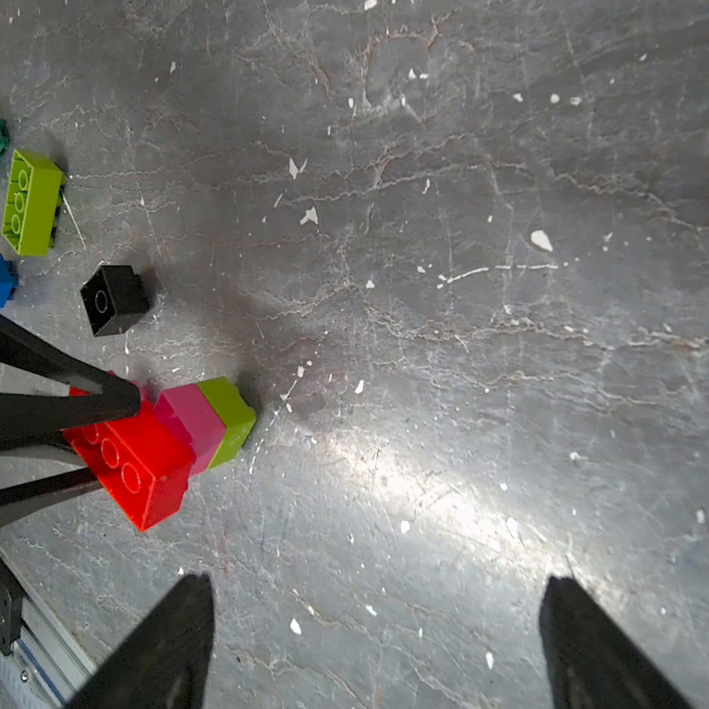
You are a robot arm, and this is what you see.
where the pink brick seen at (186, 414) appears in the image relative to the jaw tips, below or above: above
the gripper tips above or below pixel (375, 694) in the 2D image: above
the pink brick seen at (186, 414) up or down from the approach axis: down
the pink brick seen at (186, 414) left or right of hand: left
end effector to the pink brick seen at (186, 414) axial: 13 cm
